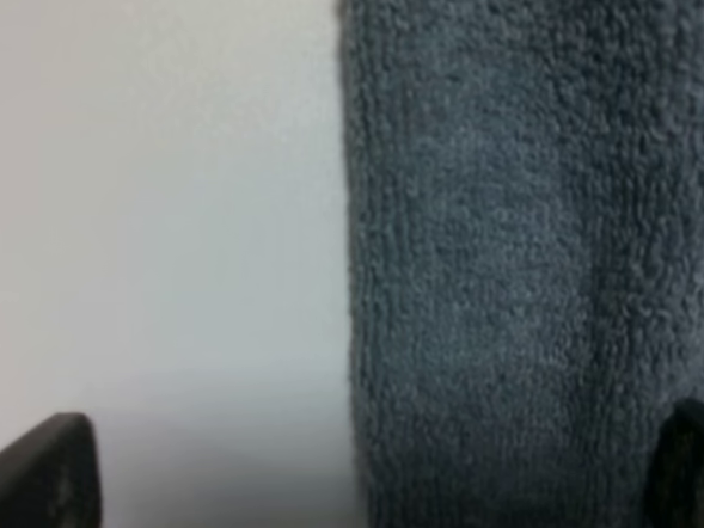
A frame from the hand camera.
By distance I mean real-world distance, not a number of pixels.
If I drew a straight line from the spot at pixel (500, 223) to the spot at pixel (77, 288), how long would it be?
Looks like 6.7 cm.
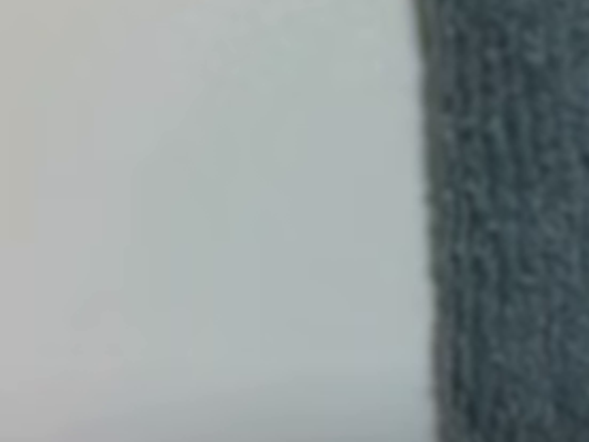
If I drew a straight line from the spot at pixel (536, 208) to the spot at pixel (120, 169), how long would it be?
Looks like 3.6 cm.
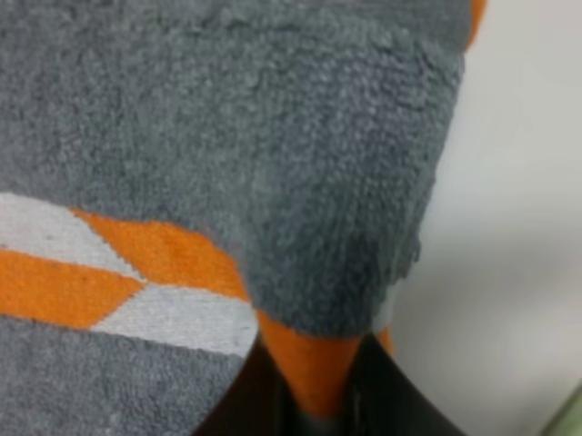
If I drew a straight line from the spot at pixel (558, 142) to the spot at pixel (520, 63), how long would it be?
Looks like 3.1 cm.
